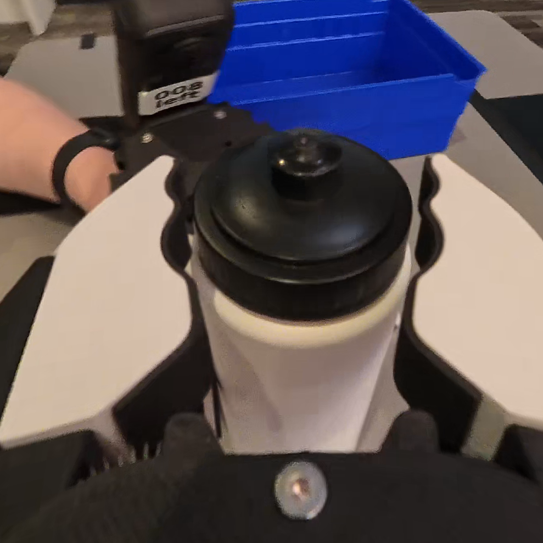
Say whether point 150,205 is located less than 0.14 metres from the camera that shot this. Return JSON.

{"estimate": true}

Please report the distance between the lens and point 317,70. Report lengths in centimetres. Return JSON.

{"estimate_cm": 53.0}

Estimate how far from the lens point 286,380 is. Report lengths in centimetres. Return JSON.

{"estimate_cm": 14.7}

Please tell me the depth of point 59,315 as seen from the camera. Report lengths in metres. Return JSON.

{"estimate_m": 0.083}

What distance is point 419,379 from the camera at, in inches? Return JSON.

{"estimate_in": 3.0}

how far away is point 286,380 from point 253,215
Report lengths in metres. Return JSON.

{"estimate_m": 0.056}

